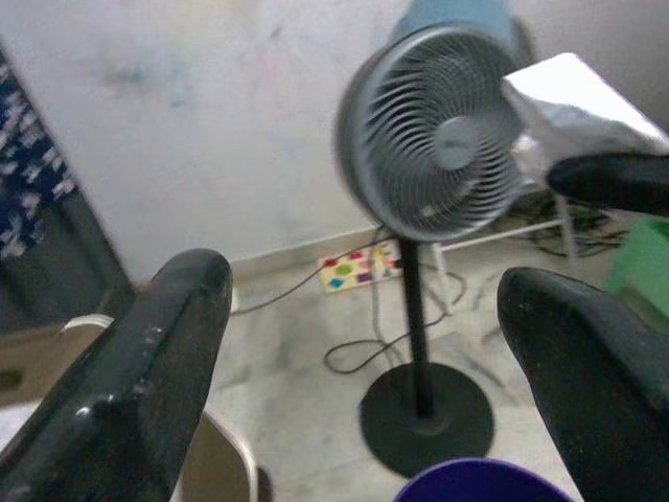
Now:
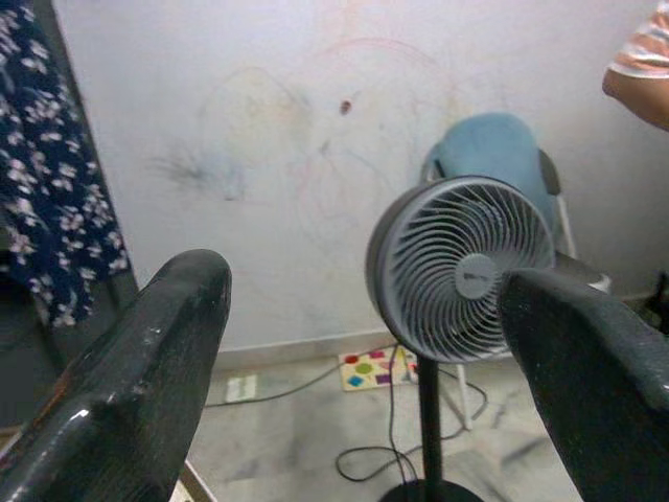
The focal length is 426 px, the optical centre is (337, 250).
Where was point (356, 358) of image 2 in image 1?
[335, 260]
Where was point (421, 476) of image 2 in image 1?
[408, 361]
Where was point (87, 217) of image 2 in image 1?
[11, 137]
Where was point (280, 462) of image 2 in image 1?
[271, 366]
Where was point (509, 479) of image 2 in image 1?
[490, 353]
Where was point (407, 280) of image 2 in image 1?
[381, 154]
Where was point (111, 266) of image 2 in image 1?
[54, 191]
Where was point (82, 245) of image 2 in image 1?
[13, 171]
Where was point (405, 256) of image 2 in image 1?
[377, 127]
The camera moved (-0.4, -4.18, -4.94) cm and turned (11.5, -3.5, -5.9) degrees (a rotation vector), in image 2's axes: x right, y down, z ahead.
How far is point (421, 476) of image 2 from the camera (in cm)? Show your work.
Match in image 1: (408, 361)
Lens distortion: small
Without the rotation = (408, 361) rotated by (-11.5, 3.5, 5.9) degrees = (424, 470)
Parallax in y = 470 - 476 = -6 px, too small to triangulate
Depth by eye ≈ 100.0 cm
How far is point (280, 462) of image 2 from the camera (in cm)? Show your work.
Match in image 1: (271, 366)
Lens distortion: small
Without the rotation = (271, 366) rotated by (-11.5, 3.5, 5.9) degrees = (276, 456)
Parallax in y = 456 - 462 = -6 px, too small to triangulate
Depth by eye ≈ 106.2 cm
